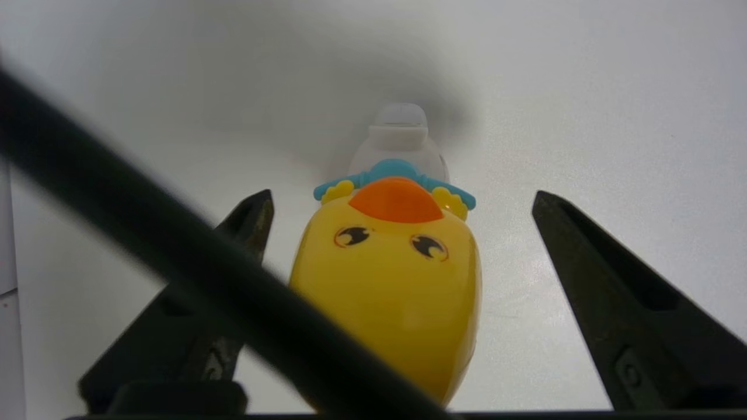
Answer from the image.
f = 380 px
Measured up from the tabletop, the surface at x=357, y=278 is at 11cm.
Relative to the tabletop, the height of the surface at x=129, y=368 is 13cm.
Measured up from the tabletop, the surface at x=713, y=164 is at 0cm.
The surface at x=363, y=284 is 11cm above the tabletop.
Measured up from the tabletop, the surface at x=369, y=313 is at 12cm.
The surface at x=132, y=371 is 13cm above the tabletop.
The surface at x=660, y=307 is 11cm above the tabletop.
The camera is 18cm above the tabletop.
